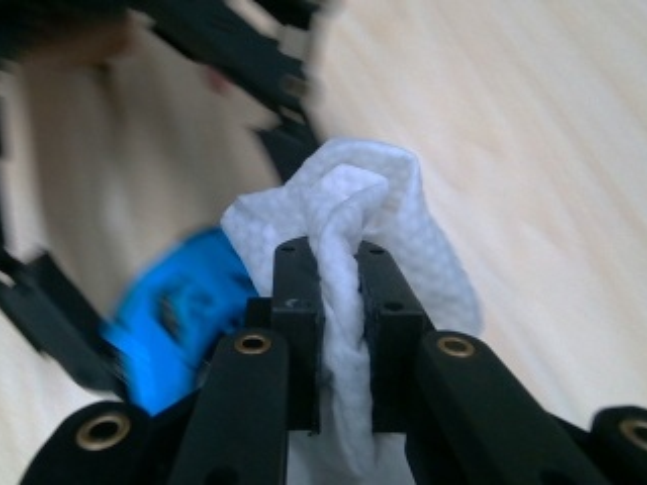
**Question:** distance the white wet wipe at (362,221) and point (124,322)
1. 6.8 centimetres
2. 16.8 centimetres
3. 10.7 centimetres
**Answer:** 1

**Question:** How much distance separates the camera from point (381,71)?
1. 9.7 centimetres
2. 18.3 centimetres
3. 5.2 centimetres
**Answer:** 2

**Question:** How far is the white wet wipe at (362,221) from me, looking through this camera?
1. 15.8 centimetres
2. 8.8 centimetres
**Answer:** 2

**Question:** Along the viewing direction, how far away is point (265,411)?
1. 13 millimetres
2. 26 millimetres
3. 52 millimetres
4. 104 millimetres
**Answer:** 3

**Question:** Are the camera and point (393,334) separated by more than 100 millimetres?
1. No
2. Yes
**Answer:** 1

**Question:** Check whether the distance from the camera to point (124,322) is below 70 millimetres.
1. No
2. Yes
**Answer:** 1

